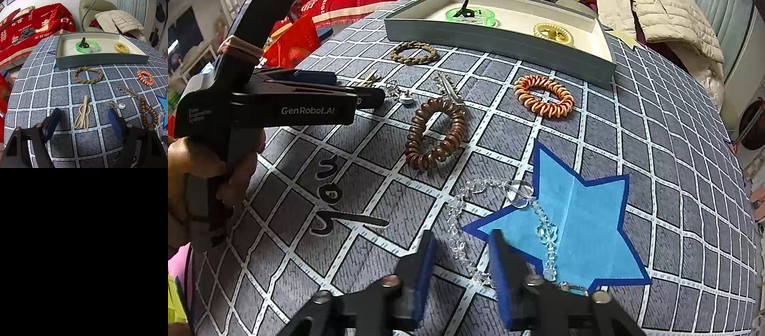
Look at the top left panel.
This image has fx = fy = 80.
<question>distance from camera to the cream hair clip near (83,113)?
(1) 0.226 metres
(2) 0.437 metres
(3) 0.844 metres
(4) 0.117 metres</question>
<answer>(4)</answer>
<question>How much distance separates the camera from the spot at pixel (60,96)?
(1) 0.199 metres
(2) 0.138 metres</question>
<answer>(2)</answer>
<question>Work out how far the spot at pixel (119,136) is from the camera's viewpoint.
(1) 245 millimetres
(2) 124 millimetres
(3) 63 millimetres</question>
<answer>(3)</answer>
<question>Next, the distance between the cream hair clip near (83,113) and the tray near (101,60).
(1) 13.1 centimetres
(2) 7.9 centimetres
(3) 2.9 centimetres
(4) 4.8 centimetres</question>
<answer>(1)</answer>
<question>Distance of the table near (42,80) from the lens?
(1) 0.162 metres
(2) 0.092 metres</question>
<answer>(1)</answer>
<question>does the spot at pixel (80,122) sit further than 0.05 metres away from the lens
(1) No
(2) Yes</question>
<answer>(2)</answer>
